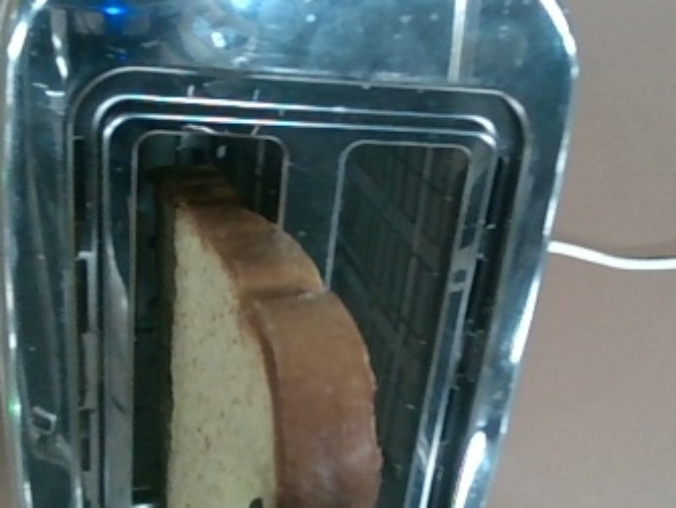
Query: I need the actual distance from pixel (x=9, y=506) to pixel (x=326, y=424), not the on-screen one. (in cm) No need to be exact. Number only.
Result: 35
Query: Along the viewing direction, how far away is pixel (x=462, y=100), in cm? No need to be exact. Number only.
Result: 21
Query: What's the camera's distance to pixel (x=229, y=164), in cm? No need to be exact. Number only.
Result: 21
Query: Please compute the straight-line distance between pixel (x=662, y=239) and pixel (x=660, y=110). (in cm) No need to be exact. Number only.
Result: 8
Query: what depth is pixel (x=662, y=239) at
(in cm) No need to be exact. Number only.
Result: 48
